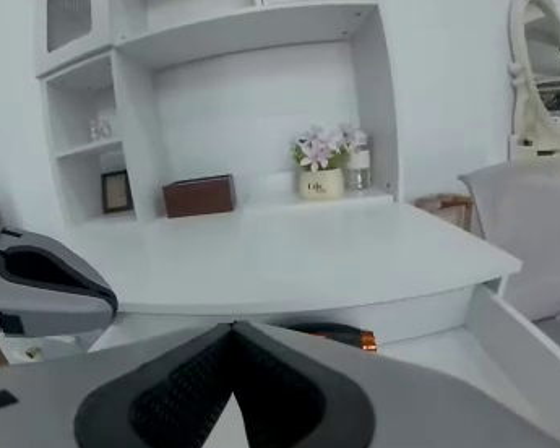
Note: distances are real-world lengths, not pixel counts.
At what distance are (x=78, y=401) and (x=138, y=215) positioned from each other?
2.207ft

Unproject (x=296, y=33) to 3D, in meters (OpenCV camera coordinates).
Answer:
(0.070, -0.566, 0.620)

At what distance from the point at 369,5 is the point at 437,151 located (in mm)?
576

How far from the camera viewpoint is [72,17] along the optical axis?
0.40m

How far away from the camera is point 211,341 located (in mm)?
85

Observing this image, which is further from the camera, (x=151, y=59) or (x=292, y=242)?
(x=151, y=59)

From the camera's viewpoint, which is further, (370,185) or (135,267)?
(370,185)

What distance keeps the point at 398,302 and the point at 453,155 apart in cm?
80.6

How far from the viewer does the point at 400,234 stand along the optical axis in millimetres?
438

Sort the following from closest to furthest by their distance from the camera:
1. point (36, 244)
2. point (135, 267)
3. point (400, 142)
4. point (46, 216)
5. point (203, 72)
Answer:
1. point (36, 244)
2. point (135, 267)
3. point (400, 142)
4. point (203, 72)
5. point (46, 216)

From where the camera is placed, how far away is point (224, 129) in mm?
783

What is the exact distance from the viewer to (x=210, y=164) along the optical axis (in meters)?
0.82

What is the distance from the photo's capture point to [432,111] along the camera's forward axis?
0.80 meters

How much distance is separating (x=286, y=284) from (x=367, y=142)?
61.9 cm

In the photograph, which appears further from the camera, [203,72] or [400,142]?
[203,72]

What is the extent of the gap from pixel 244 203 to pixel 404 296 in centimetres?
55.2

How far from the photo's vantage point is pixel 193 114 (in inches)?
29.98

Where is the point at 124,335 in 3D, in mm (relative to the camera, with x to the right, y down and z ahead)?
(-221, 170, 300)

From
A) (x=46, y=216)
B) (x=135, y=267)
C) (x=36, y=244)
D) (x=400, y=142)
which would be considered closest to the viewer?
(x=36, y=244)

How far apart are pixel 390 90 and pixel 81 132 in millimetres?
972

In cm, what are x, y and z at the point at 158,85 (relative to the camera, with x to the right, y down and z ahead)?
(-41.9, -49.6, 71.8)

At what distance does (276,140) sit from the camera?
2.638 ft

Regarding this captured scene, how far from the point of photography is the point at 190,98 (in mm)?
743
